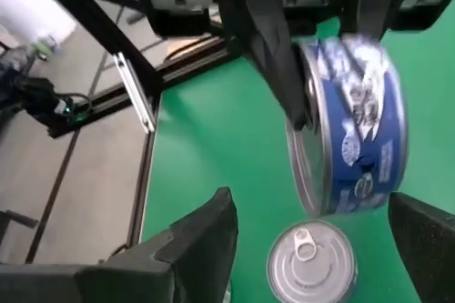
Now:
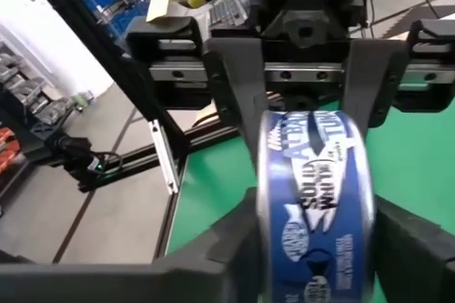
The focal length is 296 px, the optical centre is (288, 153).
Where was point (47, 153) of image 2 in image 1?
[3, 95]
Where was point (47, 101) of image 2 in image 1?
[4, 49]
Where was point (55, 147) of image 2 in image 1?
[12, 89]
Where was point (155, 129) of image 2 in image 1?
[121, 64]
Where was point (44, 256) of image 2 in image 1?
[34, 210]
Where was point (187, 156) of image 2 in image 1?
[160, 93]
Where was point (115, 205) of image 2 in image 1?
[98, 156]
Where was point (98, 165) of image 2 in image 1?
[66, 108]
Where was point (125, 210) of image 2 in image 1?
[109, 160]
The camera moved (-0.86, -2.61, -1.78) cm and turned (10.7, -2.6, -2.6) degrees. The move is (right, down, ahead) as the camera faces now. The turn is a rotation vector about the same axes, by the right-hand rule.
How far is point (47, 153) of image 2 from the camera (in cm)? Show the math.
Match in image 1: (3, 95)
Lens distortion: small
Corrected for the turn = (3, 95) rotated by (-10.7, 2.6, 2.6) degrees = (35, 140)
Shift in y = 140 - 153 = -13 px
Pixels from centre = 140 - 153 = -13 px
Depth = (focal length * move down - pixels from centre * move ahead) / shift = (296 * (-2.61) - (-13) * (-1.78)) / (-13) = (-772.56 - 23.14) / (-13) = -795.7 / (-13) = 61.2 cm
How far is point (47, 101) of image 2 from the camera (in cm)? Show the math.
Match in image 1: (4, 49)
Lens distortion: small
Corrected for the turn = (4, 49) rotated by (-10.7, 2.6, 2.6) degrees = (45, 100)
Shift in x = 45 - 47 = -2 px, too small to triangulate
Depth by eye ~ 384.3 cm
